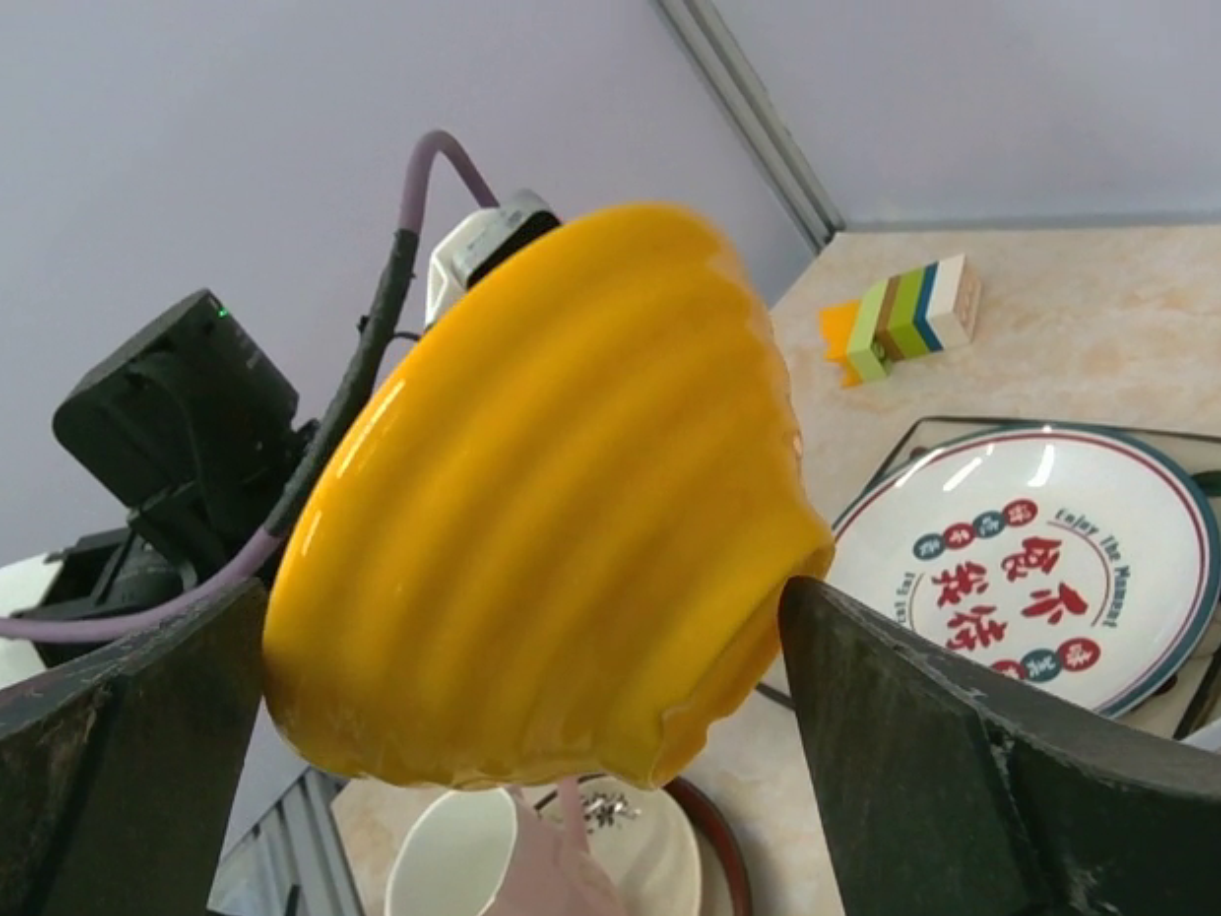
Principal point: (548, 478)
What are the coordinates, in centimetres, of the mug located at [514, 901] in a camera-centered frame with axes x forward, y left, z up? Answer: (36.9, 1.5, -18.4)
